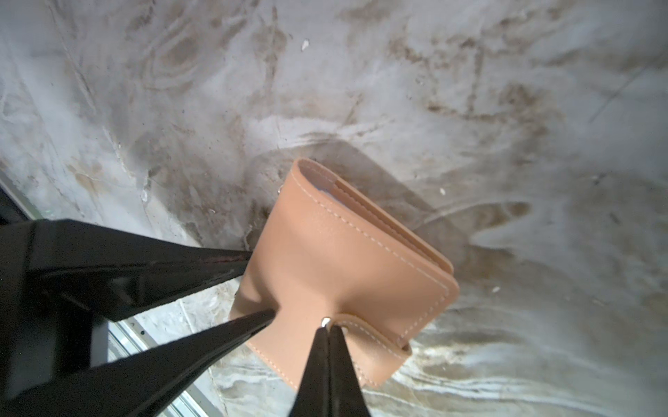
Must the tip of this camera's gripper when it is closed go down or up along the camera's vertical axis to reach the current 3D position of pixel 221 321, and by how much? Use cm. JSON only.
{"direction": "down", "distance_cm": 2.6}

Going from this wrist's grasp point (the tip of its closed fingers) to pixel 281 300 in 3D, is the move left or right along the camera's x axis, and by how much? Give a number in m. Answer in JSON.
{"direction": "left", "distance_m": 0.022}

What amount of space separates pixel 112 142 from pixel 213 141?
9.9 cm

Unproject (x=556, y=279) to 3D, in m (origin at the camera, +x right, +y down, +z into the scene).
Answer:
(0.078, 0.023, 0.080)

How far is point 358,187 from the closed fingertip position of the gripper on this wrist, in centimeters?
6.0

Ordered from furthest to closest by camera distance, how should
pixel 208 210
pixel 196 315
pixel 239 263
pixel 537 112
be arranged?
pixel 196 315 → pixel 208 210 → pixel 239 263 → pixel 537 112

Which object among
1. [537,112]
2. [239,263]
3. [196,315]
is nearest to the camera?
[537,112]

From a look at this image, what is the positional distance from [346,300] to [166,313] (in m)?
0.184

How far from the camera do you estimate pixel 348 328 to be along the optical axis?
94mm

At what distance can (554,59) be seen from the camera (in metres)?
0.067

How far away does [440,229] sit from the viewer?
9.1 centimetres

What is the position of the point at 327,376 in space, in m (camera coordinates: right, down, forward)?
(-0.001, 0.047, 0.069)

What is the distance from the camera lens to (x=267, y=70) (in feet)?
0.340

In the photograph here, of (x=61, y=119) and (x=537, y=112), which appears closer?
(x=537, y=112)

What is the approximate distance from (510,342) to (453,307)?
0.023 metres

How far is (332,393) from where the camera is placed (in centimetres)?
6.4

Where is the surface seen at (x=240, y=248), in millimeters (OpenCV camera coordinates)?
(-53, 23, 140)

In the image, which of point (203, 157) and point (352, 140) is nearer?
point (352, 140)

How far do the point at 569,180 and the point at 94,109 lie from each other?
10.39 inches

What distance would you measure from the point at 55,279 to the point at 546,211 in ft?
0.532

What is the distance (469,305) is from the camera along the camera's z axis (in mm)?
94

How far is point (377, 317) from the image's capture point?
9.1 centimetres

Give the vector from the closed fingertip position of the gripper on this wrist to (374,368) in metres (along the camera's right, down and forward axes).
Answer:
(0.018, 0.011, 0.001)

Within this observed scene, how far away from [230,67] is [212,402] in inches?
9.70

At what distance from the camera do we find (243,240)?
0.451 feet

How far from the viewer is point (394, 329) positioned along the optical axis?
3.54 inches

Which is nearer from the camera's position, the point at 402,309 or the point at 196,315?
the point at 402,309
